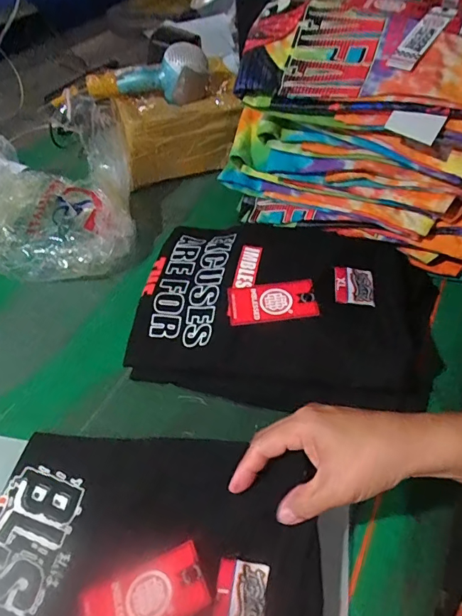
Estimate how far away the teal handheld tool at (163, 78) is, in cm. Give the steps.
Opposite edges: (89, 95), (204, 52)
Real span across the view ≈ 19.4 cm
Span in the image = √((204 − 89)² + (95 − 52)²) = 123 px
Focal length ≈ 450 px
Distance from the camera = focal length × real span ÷ span in the image = 450 × 19.4 ÷ 123 = 71.0 cm
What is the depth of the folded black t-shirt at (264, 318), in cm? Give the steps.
Opposite edges: (138, 302), (442, 363)
Real span across the view ≈ 34.3 cm
Span in the image = √((442 − 138)² + (363 − 302)²) = 310 px
Distance from the camera = focal length × real span ÷ span in the image = 450 × 34.3 ÷ 310 = 49.8 cm
